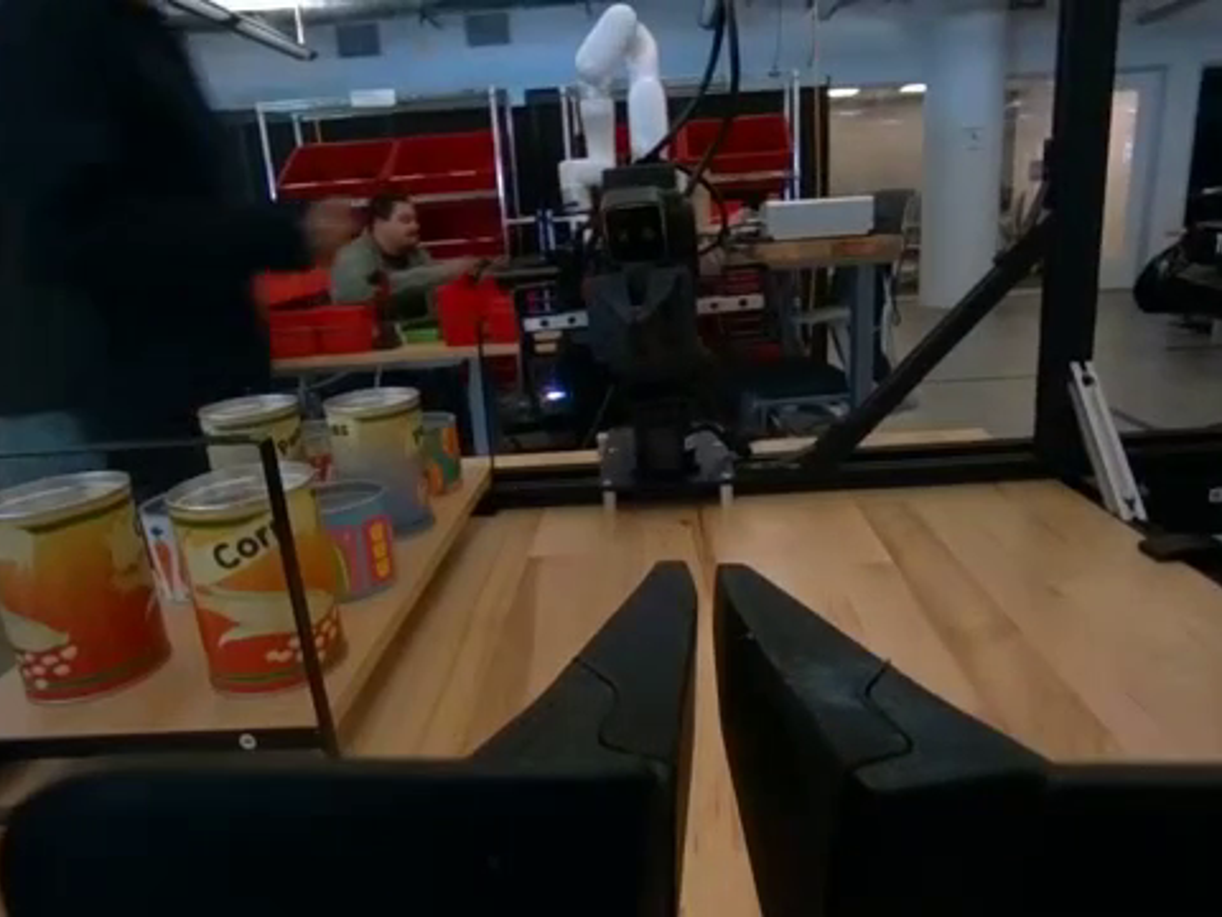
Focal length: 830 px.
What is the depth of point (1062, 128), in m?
0.668
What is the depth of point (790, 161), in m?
4.907
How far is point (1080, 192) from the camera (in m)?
0.685
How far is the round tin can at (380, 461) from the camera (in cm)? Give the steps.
True size ≈ 5.9 cm
Endpoints: (333, 467), (422, 457)
Apparent size = √((422 - 333)² + (467 - 457)²) = 90 px
Depth = focal length · true size / apparent size = 830 · 5.9 / 90 = 54.4 cm
